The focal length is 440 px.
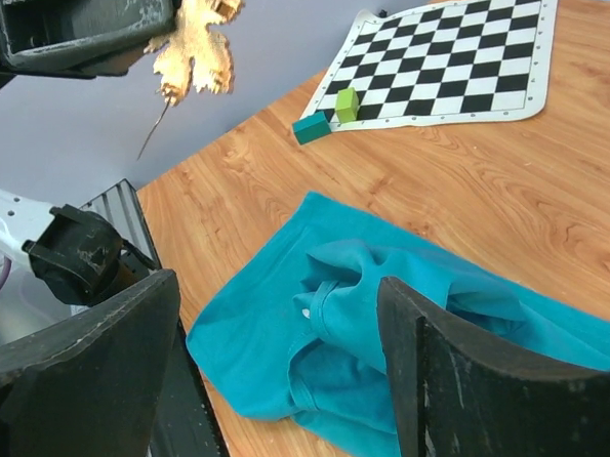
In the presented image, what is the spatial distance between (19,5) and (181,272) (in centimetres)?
41.7

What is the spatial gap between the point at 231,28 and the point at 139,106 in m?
0.199

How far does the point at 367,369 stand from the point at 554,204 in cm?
24.6

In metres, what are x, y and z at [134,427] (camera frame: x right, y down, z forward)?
(-0.043, 0.050, 0.108)

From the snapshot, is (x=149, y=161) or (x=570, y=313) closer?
(x=570, y=313)

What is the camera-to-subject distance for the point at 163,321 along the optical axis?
132 mm

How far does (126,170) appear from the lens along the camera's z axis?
769mm

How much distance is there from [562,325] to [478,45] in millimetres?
460

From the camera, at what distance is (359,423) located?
33.7 centimetres

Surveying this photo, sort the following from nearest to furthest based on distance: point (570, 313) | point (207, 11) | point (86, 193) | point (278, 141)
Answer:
point (207, 11)
point (570, 313)
point (278, 141)
point (86, 193)

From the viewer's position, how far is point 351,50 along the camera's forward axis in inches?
30.69

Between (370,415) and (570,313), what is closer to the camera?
(370,415)

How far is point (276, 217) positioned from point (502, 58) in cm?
38.0

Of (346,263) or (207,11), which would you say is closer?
(207,11)

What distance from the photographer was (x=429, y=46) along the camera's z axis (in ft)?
2.287

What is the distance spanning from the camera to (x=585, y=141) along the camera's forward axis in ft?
1.528

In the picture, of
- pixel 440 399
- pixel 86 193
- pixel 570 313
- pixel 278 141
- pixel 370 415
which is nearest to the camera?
pixel 440 399

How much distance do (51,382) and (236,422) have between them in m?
0.361

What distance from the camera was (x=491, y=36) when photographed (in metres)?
0.654

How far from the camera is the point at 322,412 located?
13.28 inches

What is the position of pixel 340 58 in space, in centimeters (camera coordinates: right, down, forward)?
(6.3, -29.9, 77.5)

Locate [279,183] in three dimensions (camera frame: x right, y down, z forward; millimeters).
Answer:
(-36, -62, 608)

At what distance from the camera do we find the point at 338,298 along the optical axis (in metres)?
0.310
